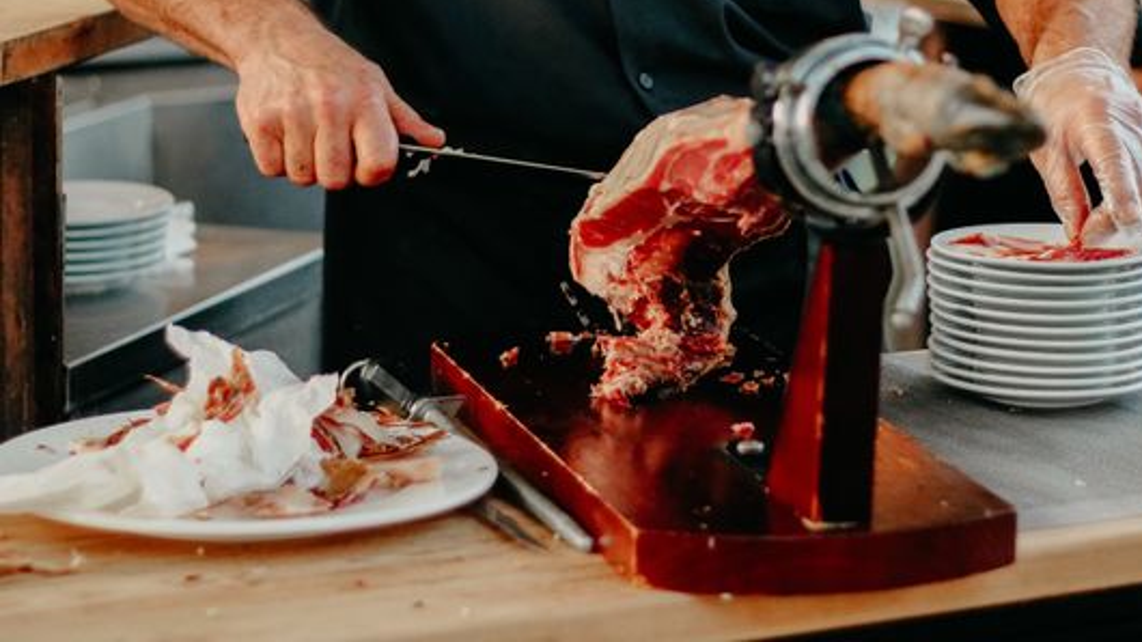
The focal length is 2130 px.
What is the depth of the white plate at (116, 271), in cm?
335.4
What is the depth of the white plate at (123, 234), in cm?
333.4
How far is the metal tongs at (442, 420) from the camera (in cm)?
189.0
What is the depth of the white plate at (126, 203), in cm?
339.5
